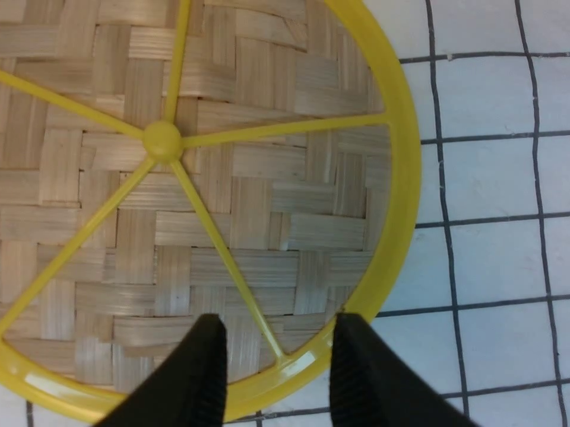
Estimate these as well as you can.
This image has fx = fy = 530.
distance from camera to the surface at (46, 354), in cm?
20.0
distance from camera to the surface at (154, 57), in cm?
20.4
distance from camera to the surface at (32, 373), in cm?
20.0
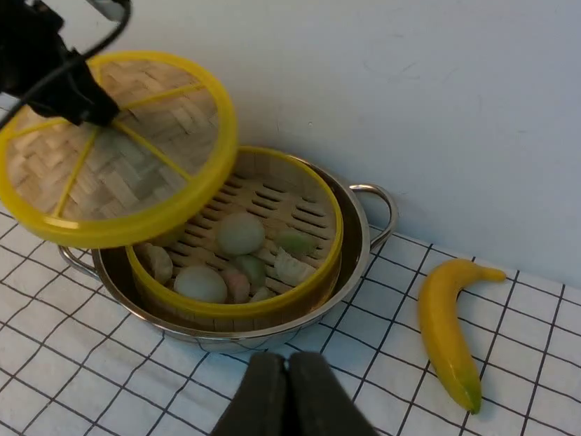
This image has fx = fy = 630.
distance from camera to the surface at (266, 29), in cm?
65.0
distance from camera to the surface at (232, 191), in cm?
71.8
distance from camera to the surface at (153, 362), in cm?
60.6
